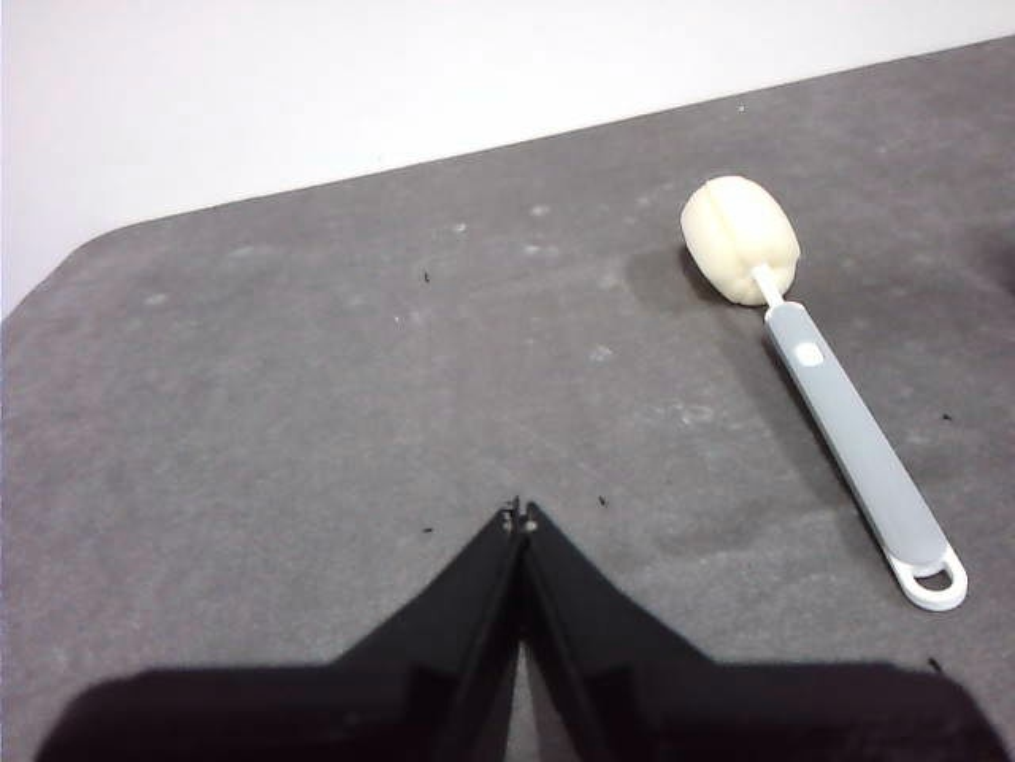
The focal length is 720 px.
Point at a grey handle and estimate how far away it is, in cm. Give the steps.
Pixel: (890, 499)
Edge pixels: (832, 452), (878, 425)
Size in the image = sqrt((878 - 832)^2 + (452 - 425)^2) = 53 px
Real size: about 2.0 cm
Distance from the camera = focal length * real size / size in the image = 720 * 2.0 / 53 = 27.2 cm
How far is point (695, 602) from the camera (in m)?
0.245
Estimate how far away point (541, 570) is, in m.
0.102
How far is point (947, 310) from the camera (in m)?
0.358
